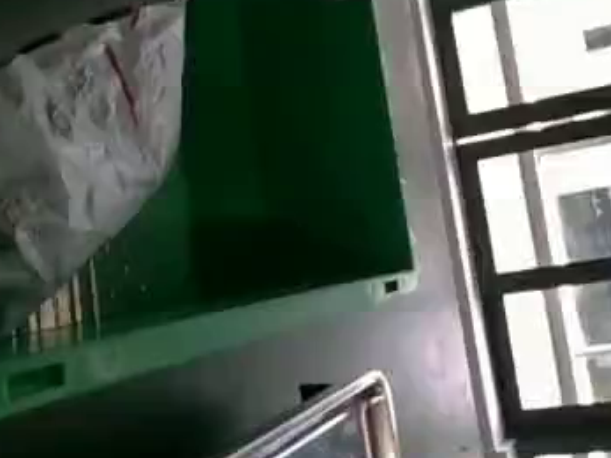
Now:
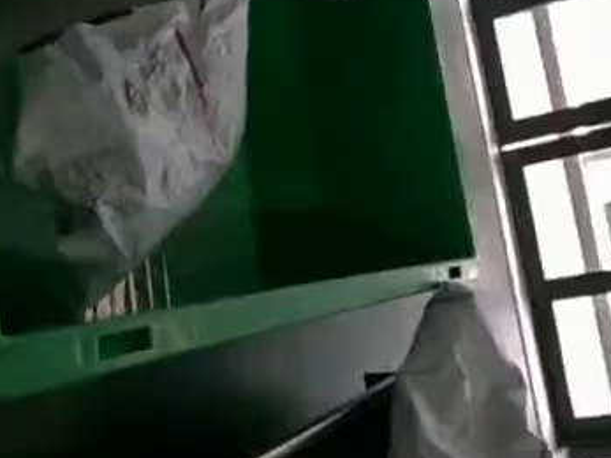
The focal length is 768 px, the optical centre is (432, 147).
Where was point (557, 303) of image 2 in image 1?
[507, 298]
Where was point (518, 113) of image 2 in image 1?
[474, 107]
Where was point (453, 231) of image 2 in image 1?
[392, 242]
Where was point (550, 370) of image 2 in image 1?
[499, 365]
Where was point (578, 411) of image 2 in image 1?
[526, 403]
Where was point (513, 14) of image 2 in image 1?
[471, 9]
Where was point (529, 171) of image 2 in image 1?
[483, 165]
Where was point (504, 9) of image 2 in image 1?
[462, 3]
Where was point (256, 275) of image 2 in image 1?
[191, 288]
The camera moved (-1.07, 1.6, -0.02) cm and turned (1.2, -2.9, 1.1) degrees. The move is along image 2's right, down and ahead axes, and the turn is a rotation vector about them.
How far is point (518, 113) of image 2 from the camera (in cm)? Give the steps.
Match in image 1: (474, 107)
Lens distortion: small
Corrected for the turn = (474, 107) rotated by (-1.2, 2.9, -1.1) degrees = (512, 122)
Shift in y = 122 - 113 = 9 px, too small to triangulate
Depth by eye ~ 139.6 cm
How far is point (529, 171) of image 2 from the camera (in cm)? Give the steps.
Match in image 1: (483, 165)
Lens distortion: small
Corrected for the turn = (483, 165) rotated by (-1.2, 2.9, -1.1) degrees = (523, 180)
Shift in y = 180 - 171 = 9 px, too small to triangulate
Depth by eye ~ 138.4 cm
